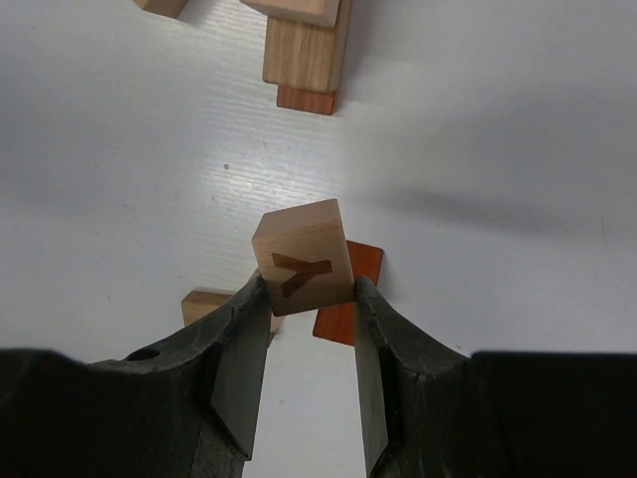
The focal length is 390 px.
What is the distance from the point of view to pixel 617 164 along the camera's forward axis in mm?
197

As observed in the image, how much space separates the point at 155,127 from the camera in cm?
23.0

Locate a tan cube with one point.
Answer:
(301, 257)

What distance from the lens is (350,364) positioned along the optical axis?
0.888 feet

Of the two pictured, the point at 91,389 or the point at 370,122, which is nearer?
the point at 91,389

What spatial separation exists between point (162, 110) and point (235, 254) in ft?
0.32

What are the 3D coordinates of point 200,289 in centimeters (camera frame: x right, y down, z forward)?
(-8.6, 3.6, 26.8)

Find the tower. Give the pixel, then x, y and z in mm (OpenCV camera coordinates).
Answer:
(304, 55), at (-9, -75, 162)

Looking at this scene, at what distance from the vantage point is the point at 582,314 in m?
0.23

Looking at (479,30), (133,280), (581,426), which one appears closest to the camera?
(581,426)

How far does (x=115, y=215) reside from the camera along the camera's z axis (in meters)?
0.26

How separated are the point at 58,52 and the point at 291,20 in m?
0.16

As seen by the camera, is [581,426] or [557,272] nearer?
[581,426]

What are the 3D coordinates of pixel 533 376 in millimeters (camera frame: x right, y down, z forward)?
(17, 12, 32)

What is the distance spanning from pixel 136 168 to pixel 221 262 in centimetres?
7.8

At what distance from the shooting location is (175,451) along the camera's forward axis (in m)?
0.06

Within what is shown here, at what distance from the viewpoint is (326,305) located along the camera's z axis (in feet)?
0.44

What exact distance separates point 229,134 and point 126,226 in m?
0.10

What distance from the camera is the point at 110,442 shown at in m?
0.05
